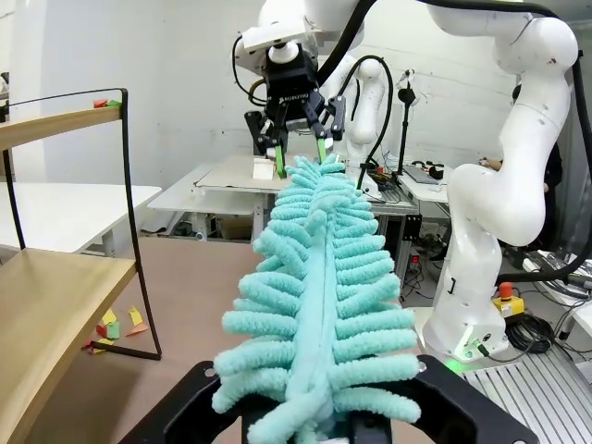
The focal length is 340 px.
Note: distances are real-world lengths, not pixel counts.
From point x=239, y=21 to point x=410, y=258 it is 2.65 m.
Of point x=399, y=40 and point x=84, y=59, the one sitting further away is point x=399, y=40.
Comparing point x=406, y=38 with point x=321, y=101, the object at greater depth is point x=406, y=38.
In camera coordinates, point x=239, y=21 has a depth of 2.78 m.
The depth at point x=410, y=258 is 2.46 m.
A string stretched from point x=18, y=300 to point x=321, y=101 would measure 0.44 m.
